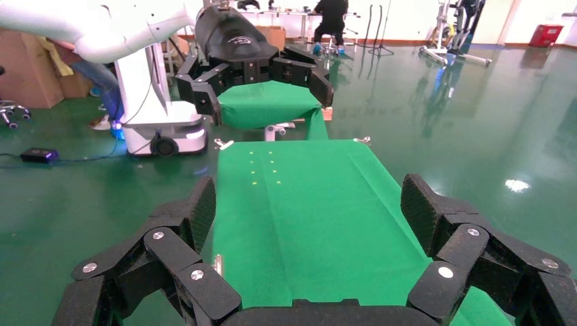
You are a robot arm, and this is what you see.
**Question:** What distance separates the counter at column 305, row 203 from point column 345, row 115 (feet)?
**Answer:** Approx. 6.5 feet.

**Question:** Between point column 524, row 176 and point column 406, row 256, how far is it (feet)?
**Answer:** Approx. 5.8 feet.

**Question:** Looking at this photo, what's the depth of the counter at column 305, row 203 (feet)?
**Answer:** Approx. 2.8 feet.

**Question:** quick q: point column 89, row 128 under 20 feet from the cam?
**Answer:** Yes.

**Question:** Does the camera see point column 94, row 106 from a shorter distance than point column 86, row 134?
**Answer:** No.

